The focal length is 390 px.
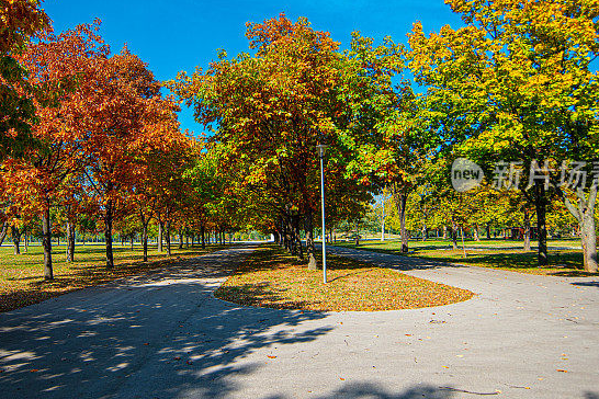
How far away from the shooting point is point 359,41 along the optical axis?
59.3ft

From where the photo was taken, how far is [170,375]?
5.32m

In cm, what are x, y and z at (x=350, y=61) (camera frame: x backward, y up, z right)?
(-1656, 590, 210)

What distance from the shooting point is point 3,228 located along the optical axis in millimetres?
18147

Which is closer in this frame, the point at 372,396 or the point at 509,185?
the point at 372,396

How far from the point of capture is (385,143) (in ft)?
55.4

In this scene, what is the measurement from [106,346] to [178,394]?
2686mm

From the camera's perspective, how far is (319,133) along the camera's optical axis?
1705 centimetres

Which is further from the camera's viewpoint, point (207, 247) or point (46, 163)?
point (207, 247)

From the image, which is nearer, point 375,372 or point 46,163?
point 375,372

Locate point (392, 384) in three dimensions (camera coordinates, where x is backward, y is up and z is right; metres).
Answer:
(-5.19, -2.29, 1.12)

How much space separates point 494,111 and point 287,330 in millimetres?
15542

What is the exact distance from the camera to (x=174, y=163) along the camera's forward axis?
82.1 feet

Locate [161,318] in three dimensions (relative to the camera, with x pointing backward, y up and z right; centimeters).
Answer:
(-895, -276, -324)

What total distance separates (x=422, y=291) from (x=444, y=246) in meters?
41.3

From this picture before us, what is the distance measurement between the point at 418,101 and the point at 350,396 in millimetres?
18257

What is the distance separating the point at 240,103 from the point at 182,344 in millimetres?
11174

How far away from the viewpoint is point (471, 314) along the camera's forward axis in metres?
9.62

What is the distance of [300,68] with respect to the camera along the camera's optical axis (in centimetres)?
1511

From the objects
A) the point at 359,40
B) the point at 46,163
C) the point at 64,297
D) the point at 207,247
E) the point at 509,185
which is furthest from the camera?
the point at 207,247

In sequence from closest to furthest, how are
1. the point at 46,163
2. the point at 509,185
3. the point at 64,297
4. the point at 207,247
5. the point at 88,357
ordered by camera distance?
the point at 88,357, the point at 64,297, the point at 46,163, the point at 509,185, the point at 207,247

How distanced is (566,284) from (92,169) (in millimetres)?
19260

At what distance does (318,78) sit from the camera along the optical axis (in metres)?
15.7
